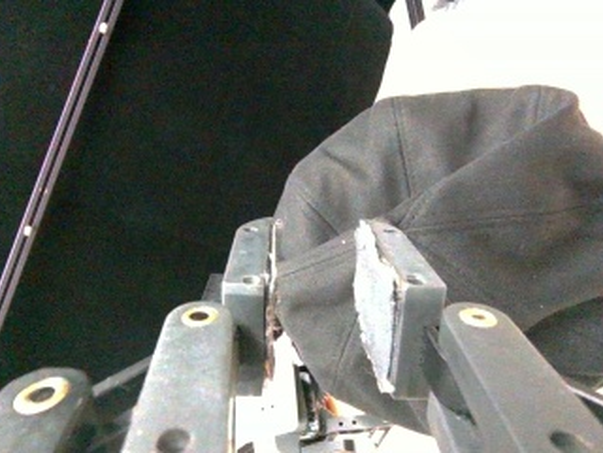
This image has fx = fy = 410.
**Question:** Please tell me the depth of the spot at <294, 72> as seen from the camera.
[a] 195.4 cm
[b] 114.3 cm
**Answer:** b

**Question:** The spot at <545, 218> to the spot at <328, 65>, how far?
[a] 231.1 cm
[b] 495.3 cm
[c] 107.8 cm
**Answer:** c

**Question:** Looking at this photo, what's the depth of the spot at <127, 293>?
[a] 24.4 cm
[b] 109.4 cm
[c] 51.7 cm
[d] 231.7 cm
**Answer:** b

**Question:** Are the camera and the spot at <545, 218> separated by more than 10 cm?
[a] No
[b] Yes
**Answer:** b

